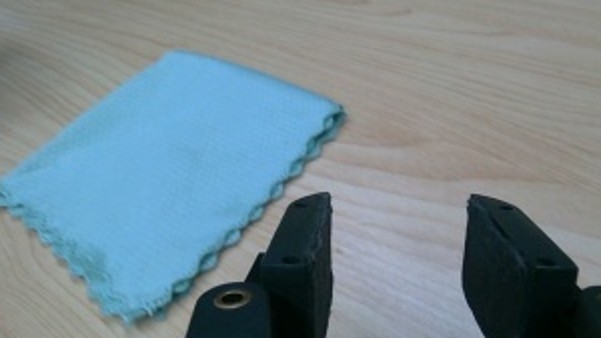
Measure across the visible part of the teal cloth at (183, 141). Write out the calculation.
Real size ~ 12.9 cm
Opposite edges: (66, 259), (253, 73)
Size in the image = sqrt((253 - 66)**2 + (259 - 73)**2) = 264 px
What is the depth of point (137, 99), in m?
0.242
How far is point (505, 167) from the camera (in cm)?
18.2
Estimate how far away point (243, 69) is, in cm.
23.9
